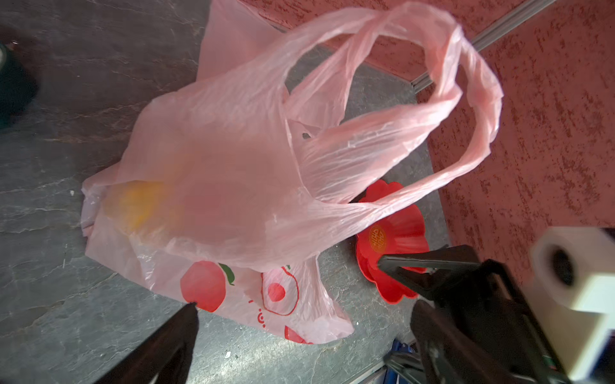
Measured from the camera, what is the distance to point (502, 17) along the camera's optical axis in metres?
0.61

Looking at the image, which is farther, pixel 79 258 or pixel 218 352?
pixel 218 352

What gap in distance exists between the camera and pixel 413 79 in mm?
818

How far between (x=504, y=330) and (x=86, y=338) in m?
0.40

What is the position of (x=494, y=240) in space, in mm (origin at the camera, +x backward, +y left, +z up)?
(-663, -581, -144)

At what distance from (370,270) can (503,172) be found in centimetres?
52.4

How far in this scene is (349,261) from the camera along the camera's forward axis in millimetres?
461

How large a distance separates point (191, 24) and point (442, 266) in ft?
1.69

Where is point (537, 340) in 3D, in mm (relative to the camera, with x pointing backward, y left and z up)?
(-142, -153, -92)

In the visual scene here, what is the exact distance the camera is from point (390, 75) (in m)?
0.73

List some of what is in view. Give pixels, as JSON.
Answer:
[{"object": "bag", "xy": [233, 159]}, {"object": "fruits", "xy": [139, 202]}]

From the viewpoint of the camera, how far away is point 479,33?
656 mm

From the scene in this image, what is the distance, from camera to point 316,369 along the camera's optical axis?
371 mm

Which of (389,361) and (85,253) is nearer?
(389,361)

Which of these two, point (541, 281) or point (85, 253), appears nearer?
point (541, 281)

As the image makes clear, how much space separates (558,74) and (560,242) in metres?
0.73

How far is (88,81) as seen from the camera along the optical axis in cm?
29.4

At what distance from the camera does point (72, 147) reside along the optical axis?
27.1cm
